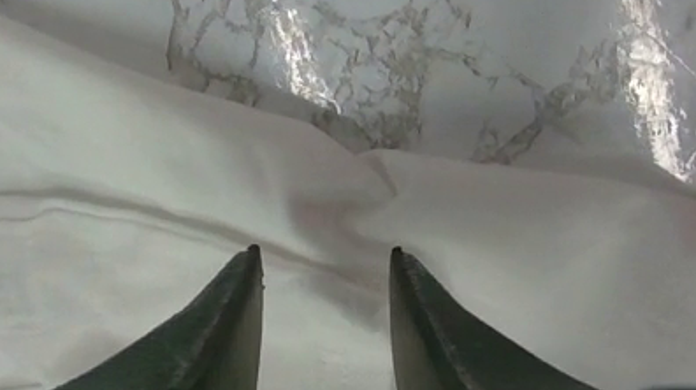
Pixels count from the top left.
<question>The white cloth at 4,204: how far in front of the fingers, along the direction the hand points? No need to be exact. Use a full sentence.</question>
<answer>The remaining forward travel before the fingers are even with the white cloth at 4,204 is 5 centimeters.</answer>
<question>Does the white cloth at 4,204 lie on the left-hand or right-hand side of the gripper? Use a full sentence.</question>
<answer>Relative to my fingers, the white cloth at 4,204 is on my left.</answer>
